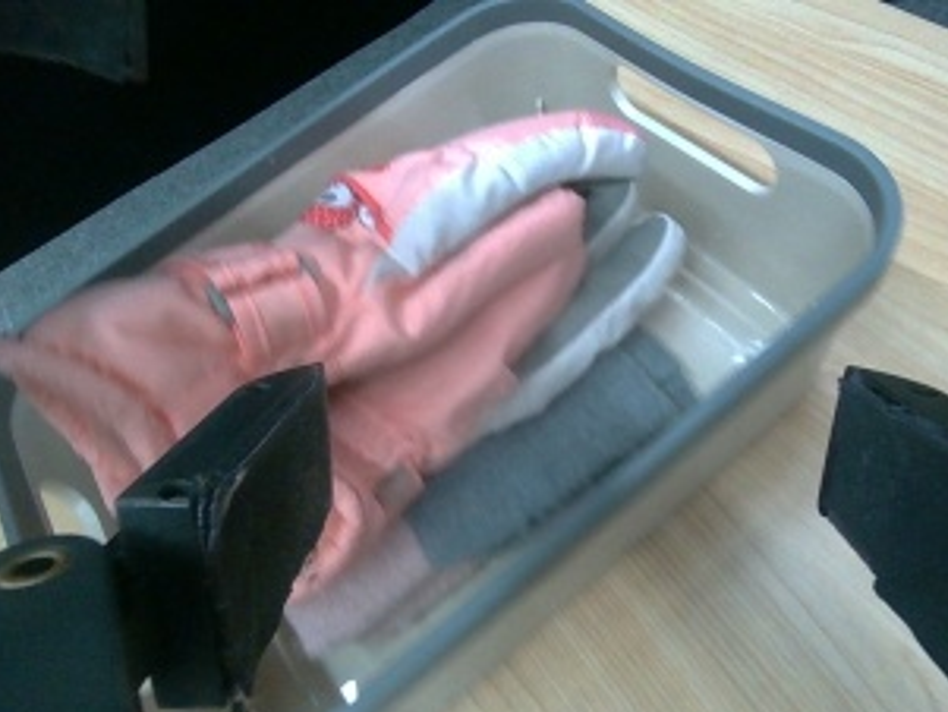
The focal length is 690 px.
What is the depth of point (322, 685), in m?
0.24
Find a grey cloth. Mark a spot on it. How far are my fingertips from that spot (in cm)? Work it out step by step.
Where the fingertips would meet: at (563, 417), depth ≈ 11.2 cm
Grey cloth: at (530, 464), depth ≈ 26.1 cm
Ahead = object depth − fingertip depth = 26.1 − 11.2 = 14.9 cm
Right of the fingertips ≈ -0.1 cm
Down from the fingertips ≈ 2.7 cm
Distance = √(ahead² + right² + down²) = √(14.9² + (-0.1)² + 2.7²) = 15.1 cm
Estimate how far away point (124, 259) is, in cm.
25.6
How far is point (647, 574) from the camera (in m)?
0.24
